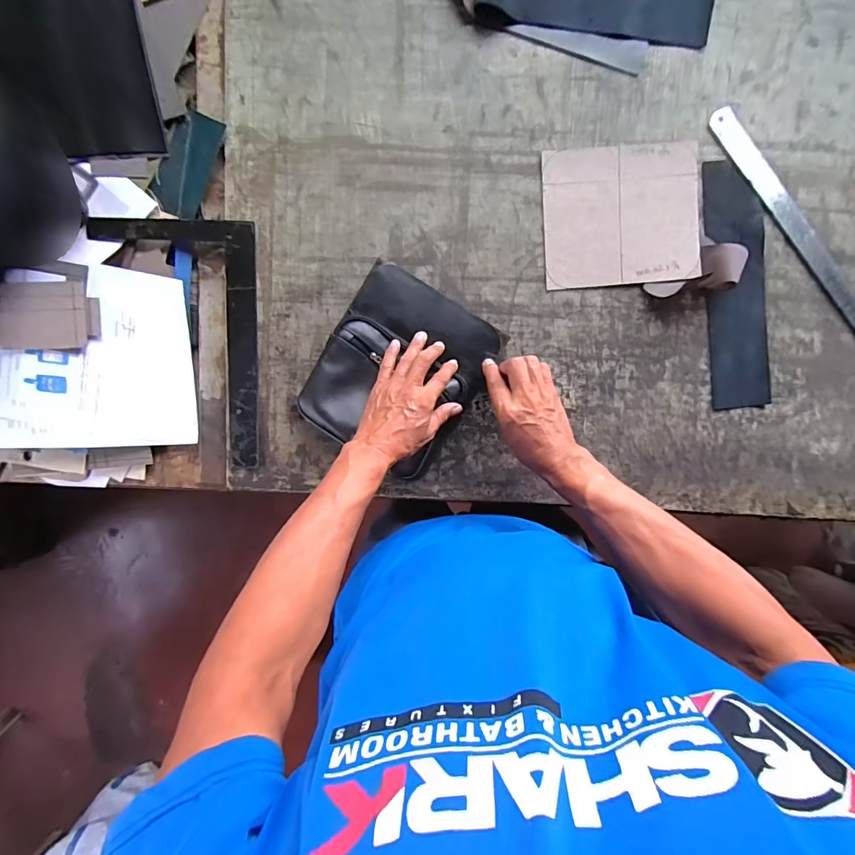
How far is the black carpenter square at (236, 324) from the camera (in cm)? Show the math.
Edges: (235, 221), (235, 466)
True size: about 30.6 cm
Size in pixels = 466 - 221 = 245 px
Focal length: about 410 px
Distance from the camera = focal length * true size / size in pixels = 410 * 30.6 / 245 = 51.2 cm
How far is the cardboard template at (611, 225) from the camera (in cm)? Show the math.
Edges: (542, 214), (700, 214)
True size: about 19.3 cm
Size in pixels = 700 - 542 = 158 px
Distance from the camera = focal length * true size / size in pixels = 410 * 19.3 / 158 = 50.1 cm
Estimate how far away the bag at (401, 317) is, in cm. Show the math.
Edges: (434, 288), (339, 442)
True size: about 22.5 cm
Size in pixels = sqrt((434 - 339)^2 + (442 - 288)^2) = 181 px
Distance from the camera = focal length * true size / size in pixels = 410 * 22.5 / 181 = 51.0 cm
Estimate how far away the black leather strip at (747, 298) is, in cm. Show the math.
Edges: (730, 162), (741, 408)
True size: about 30.6 cm
Size in pixels = sqrt((741 - 730)^2 + (408 - 162)^2) = 246 px
Distance from the camera = focal length * true size / size in pixels = 410 * 30.6 / 246 = 51.0 cm
